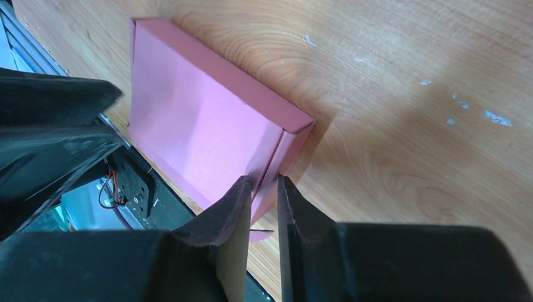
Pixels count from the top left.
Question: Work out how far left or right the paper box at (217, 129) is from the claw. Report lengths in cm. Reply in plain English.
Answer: Measured sideways from the fingers, the position of the paper box at (217, 129) is 2.0 centimetres left.

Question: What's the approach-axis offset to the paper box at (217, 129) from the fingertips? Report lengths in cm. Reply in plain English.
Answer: The approach-axis offset between the TCP and the paper box at (217, 129) is 2.3 centimetres.

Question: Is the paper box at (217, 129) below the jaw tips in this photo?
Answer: No.

